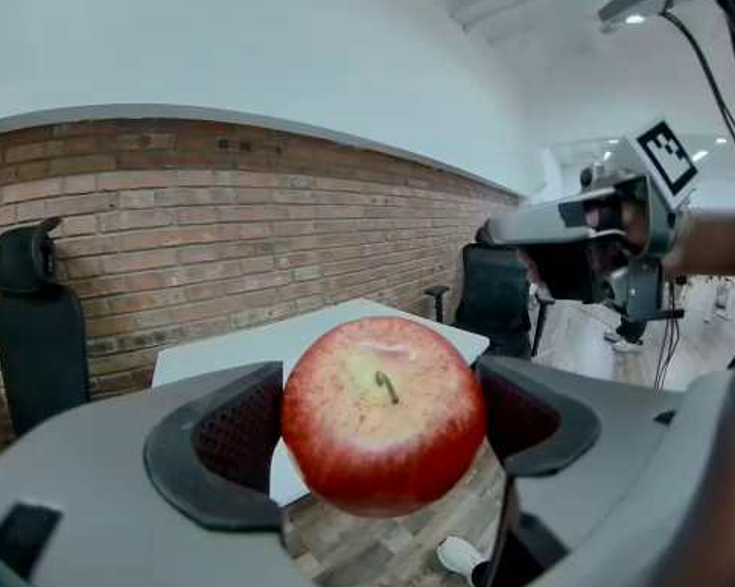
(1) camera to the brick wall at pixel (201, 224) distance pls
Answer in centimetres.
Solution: 56.4 centimetres.
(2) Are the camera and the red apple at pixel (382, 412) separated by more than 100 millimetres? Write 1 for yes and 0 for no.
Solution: 0
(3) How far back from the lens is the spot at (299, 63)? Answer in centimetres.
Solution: 47.3 centimetres.
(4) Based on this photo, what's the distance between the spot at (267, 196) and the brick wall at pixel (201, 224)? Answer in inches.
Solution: 8.5 inches.
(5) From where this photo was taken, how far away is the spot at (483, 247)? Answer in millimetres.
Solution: 1419 millimetres.
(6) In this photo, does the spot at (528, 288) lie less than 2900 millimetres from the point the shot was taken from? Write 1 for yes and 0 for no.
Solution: 1
